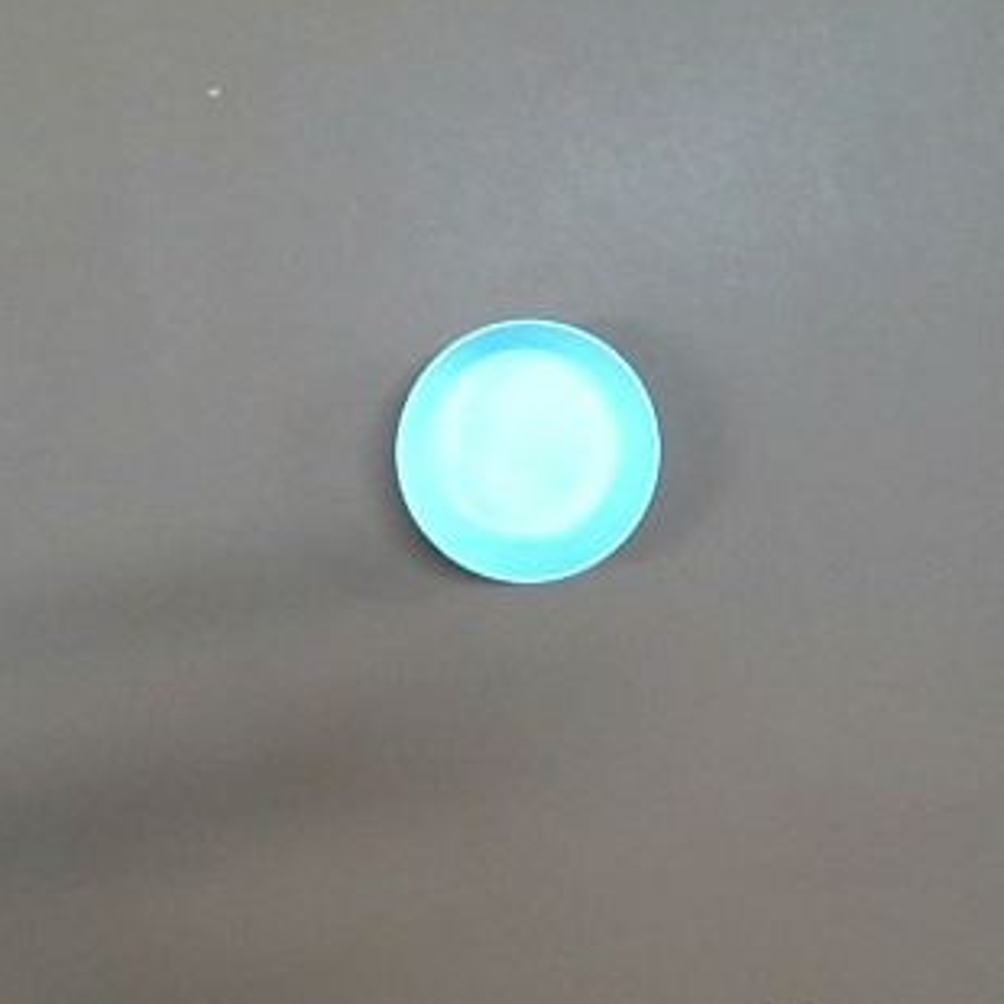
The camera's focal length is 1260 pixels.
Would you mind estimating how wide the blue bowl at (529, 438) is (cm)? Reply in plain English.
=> The estimated width of the blue bowl at (529, 438) is 12.5 centimeters.
